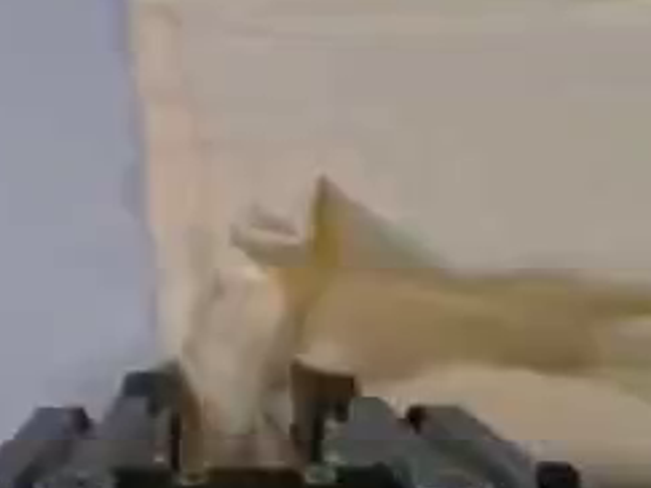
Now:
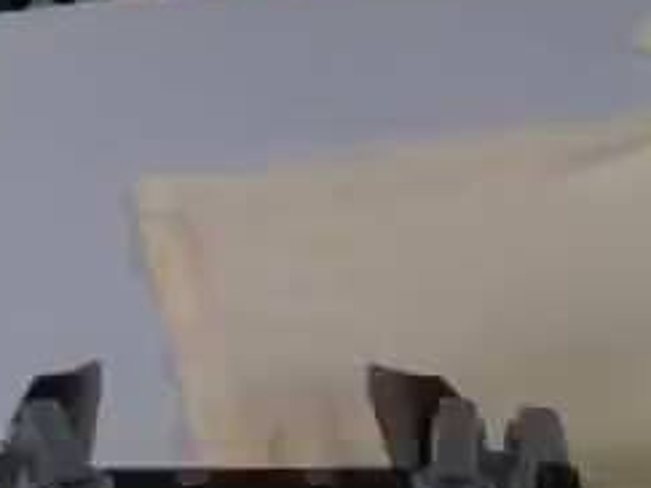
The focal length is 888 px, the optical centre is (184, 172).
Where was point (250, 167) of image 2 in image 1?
[397, 166]
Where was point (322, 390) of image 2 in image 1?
out of view
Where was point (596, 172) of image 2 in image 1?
out of view
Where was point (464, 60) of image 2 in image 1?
out of view
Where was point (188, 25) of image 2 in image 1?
out of view
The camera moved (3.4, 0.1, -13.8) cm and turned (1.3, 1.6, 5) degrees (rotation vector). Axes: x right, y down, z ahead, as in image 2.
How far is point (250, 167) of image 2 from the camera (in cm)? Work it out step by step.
Match in image 1: (397, 166)
Lens distortion: small
Without the rotation = (397, 166) rotated by (-1.3, -1.6, -5) degrees = (371, 169)
Disparity in x = 371 − 250 = 121 px
Pixels from centre = 371 − 184 = 187 px
Depth = (focal length × move right − pixels from centre × move ahead) / disparity = (888 × 3.4 − 187 × (-13.8)) / 121 = (3019.2 − (-2580.6)) / 121 = 5599.8 / 121 = 46.3 cm
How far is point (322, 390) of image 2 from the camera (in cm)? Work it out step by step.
Match in image 1: out of view, so can't triangulate
Depth by eye ≈ 33.8 cm
